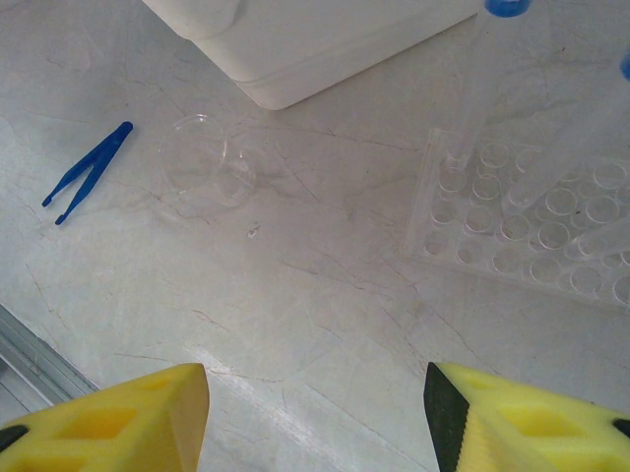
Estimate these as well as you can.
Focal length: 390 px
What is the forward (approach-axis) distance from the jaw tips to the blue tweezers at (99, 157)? 25.7 cm
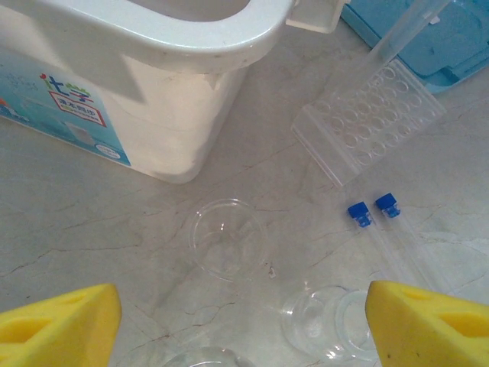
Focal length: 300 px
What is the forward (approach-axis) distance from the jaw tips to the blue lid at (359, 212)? 15.4 cm
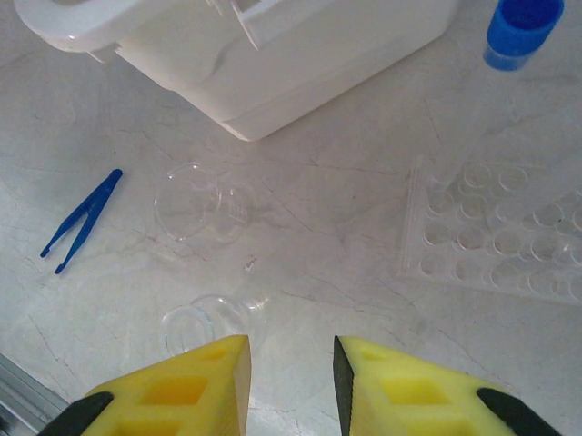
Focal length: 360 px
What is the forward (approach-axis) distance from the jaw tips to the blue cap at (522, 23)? 3.8 cm
